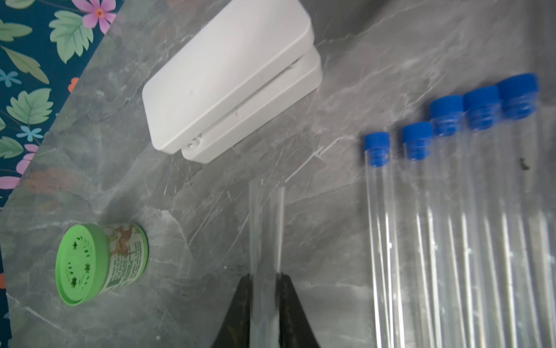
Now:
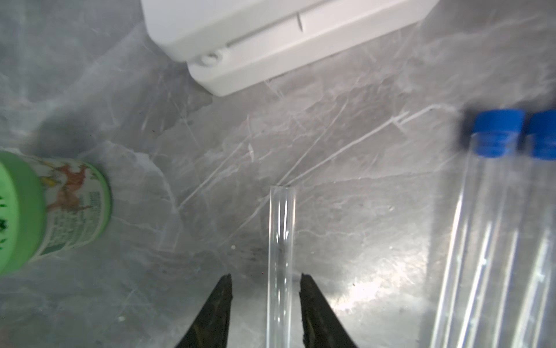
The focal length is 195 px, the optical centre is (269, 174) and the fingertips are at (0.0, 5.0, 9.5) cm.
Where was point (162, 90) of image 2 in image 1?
[174, 167]
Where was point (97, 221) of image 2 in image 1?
[140, 262]
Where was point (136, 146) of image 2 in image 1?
[161, 206]
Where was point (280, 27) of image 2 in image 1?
[227, 119]
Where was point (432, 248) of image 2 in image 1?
[362, 243]
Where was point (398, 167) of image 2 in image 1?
[325, 186]
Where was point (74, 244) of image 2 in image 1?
[126, 280]
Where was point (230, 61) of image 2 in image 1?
[203, 144]
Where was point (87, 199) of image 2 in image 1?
[133, 247]
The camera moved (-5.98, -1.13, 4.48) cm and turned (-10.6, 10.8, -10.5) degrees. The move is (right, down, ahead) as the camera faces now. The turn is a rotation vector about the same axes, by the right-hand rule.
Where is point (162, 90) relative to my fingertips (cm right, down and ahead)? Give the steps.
Match in image 1: (174, 167)
Lens distortion: small
Without the rotation = (174, 167) rotated by (10.6, -10.8, 10.5) degrees = (126, 103)
Disparity in x = 126 − 162 = -36 px
Pixels from centre = 126 − 269 = -143 px
Depth = (focal length × move right − pixels from centre × move ahead) / disparity = (195 × (-5.98) − (-143) × 4.48) / (-36) = (-1166.1 − (-640.64)) / (-36) = -525.46 / (-36) = 14.6 cm
Right of the camera ≈ -8.0 cm
Down from the camera ≈ -5.9 cm
From the fingertips = (right, down, depth) − fingertips = (-8.0, -5.9, 14.6) − (0.0, 5.0, 9.5) = (-8.0, -10.9, 5.1) cm
Would closing now pinch that exact spot? no
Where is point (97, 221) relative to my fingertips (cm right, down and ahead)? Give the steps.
Match in image 1: (140, 262)
Lens distortion: small
Without the rotation = (140, 262) rotated by (10.6, -10.8, 10.5) degrees = (76, 202)
Disparity in x = 76 − 97 = -21 px
Pixels from centre = 76 − 269 = -193 px
Depth = (focal length × move right − pixels from centre × move ahead) / disparity = (195 × (-5.98) − (-193) × 4.48) / (-21) = (-1166.1 − (-864.64)) / (-21) = -301.46 / (-21) = 14.4 cm
Right of the camera ≈ -12.7 cm
Down from the camera ≈ 3.2 cm
From the fingertips = (right, down, depth) − fingertips = (-12.7, 3.2, 14.4) − (0.0, 5.0, 9.5) = (-12.7, -1.8, 4.9) cm
Would closing now pinch that exact spot? no
